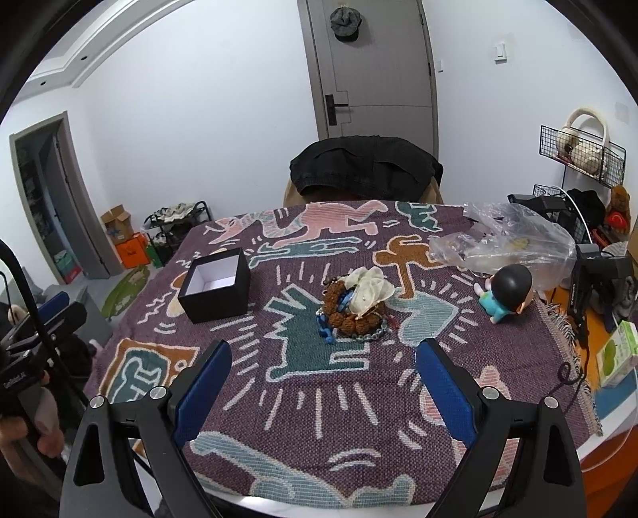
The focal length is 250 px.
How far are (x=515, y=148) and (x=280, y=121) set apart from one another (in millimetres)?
1481

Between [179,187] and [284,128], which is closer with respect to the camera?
[284,128]

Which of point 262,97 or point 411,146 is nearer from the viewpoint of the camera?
point 411,146

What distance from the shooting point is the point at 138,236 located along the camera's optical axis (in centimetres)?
196.8

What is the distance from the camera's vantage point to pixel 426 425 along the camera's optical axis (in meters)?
0.20

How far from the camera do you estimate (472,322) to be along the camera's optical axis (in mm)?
299

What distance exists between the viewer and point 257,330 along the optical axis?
13.58 inches

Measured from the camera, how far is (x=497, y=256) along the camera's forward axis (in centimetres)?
29.7

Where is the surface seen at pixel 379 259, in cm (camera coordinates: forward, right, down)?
(44.2, 10.5, -2.8)

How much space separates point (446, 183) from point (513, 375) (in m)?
1.65

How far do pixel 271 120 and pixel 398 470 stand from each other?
1896 millimetres

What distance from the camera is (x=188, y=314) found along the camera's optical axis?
35.5 centimetres

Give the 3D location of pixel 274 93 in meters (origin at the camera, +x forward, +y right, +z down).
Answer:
(1.364, -0.336, -1.271)

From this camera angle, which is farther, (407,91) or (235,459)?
(407,91)

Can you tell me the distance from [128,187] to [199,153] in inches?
36.89

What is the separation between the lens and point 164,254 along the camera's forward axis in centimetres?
199.3

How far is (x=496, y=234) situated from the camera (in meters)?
0.35
